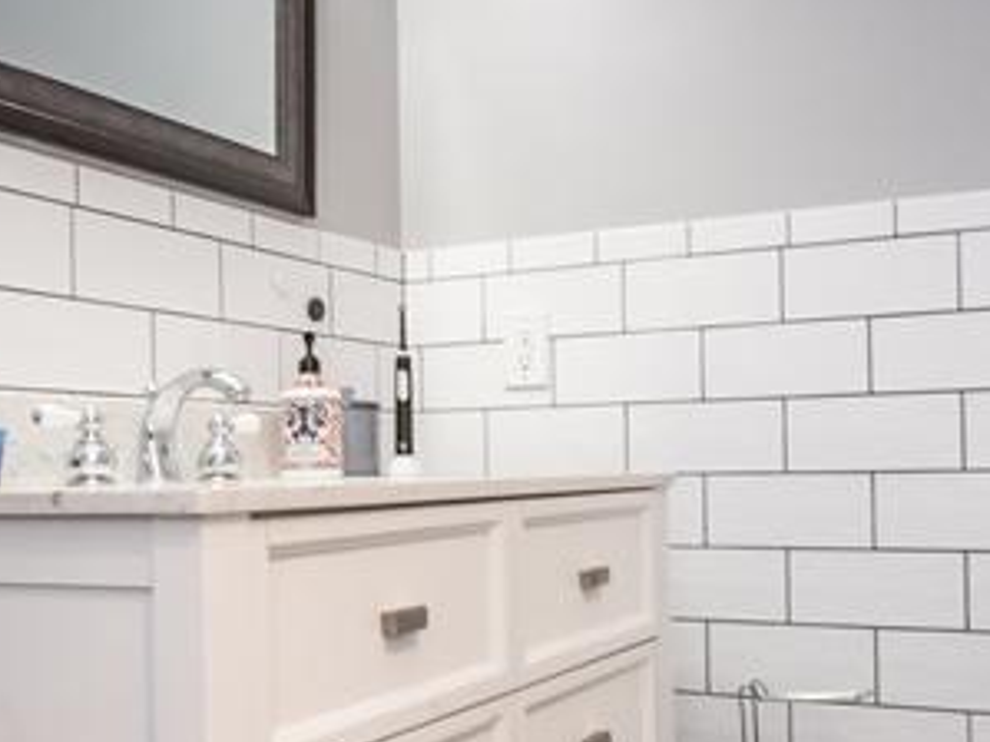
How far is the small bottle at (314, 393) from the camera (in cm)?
151.1
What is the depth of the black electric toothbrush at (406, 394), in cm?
188.1
